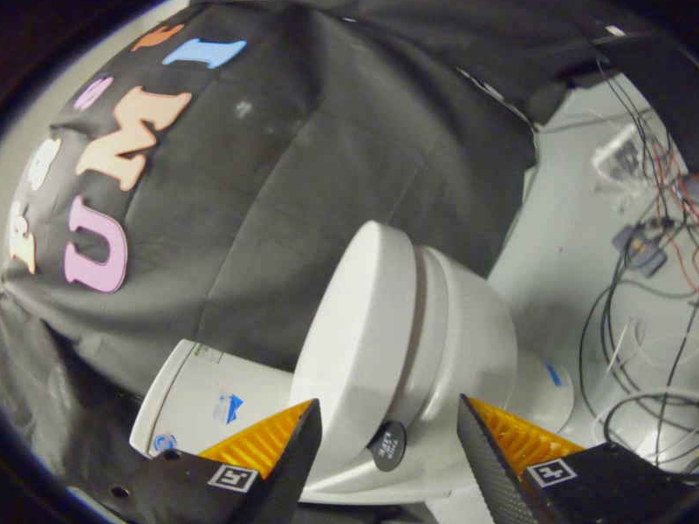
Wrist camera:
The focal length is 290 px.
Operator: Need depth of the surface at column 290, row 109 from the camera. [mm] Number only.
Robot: 697
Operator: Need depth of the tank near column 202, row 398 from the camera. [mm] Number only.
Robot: 450
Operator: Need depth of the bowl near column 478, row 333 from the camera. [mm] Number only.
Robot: 214
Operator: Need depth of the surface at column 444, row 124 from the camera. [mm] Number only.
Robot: 708
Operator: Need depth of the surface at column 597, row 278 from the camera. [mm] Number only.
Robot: 395
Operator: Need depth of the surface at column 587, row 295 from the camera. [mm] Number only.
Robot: 403
